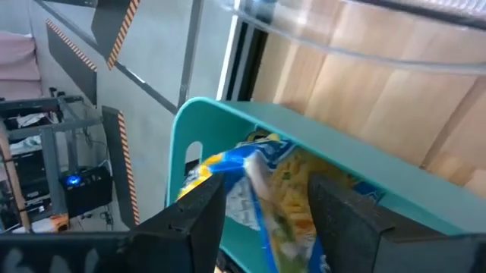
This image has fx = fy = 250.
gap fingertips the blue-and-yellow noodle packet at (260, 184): 0.5 cm
